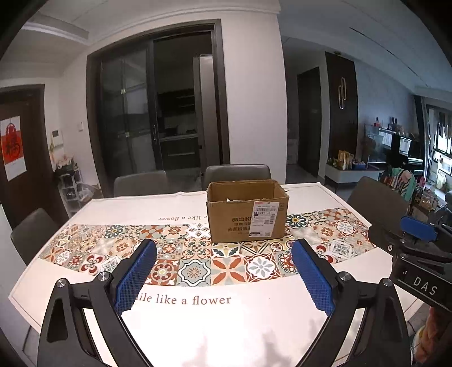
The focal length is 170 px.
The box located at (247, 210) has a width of 23 centimeters.
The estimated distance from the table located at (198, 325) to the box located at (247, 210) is 32 centimeters.
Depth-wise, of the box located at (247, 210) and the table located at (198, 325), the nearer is the table.
